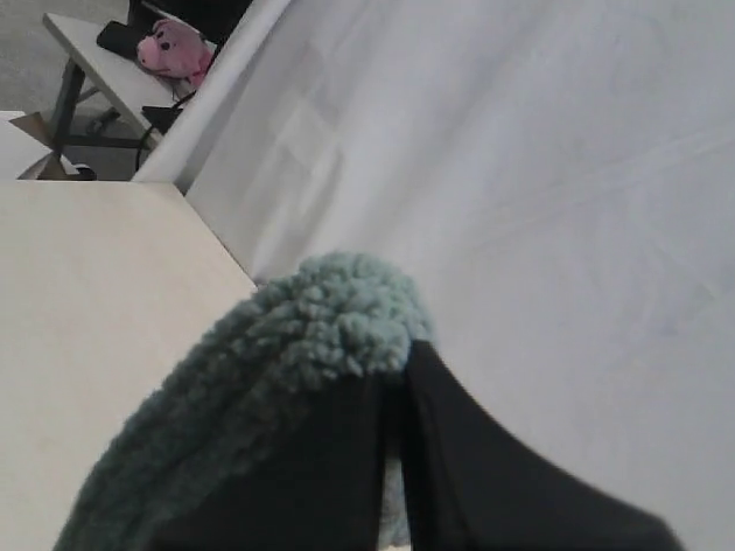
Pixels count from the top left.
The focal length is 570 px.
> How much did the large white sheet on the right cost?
I can't tell what the white sheet cost from this photo.
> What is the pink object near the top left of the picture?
It looks like a pink pig soft toy.
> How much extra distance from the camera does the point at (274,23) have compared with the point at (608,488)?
Approximately 14.5cm.
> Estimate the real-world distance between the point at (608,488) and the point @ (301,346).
I get 65.6cm.
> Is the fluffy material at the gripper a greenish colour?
Yes, the fluffy material is a pale grey-green.
